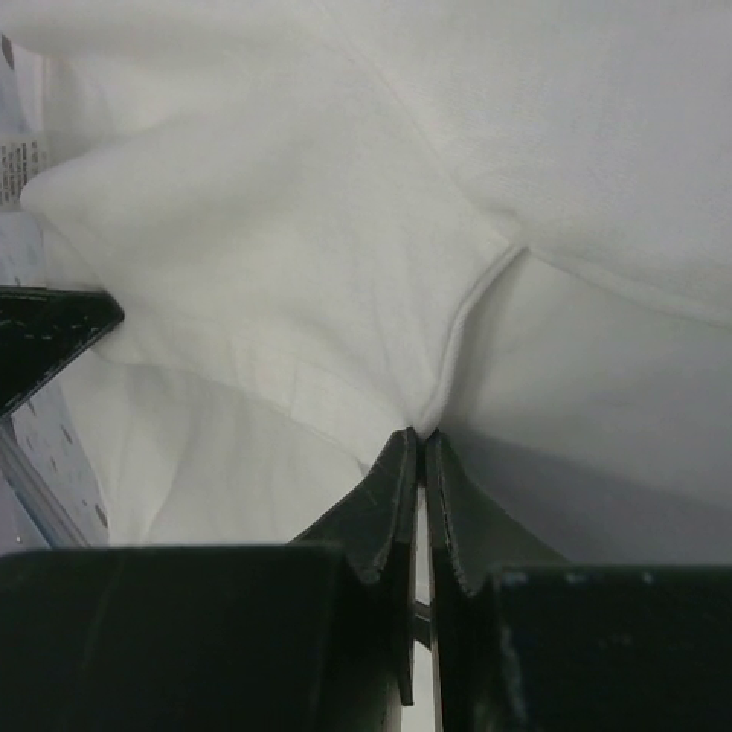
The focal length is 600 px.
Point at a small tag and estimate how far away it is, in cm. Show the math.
Location: (14, 159)
Edges: (15, 136), (15, 211)
Size in the image = 211 − 136 = 75 px
Actual size ≈ 2.7 cm
Depth = focal length × actual size ÷ size in the image = 600 × 2.7 ÷ 75 = 21.6 cm
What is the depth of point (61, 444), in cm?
41.4
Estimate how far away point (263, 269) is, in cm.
17.7
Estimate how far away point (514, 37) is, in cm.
10.9
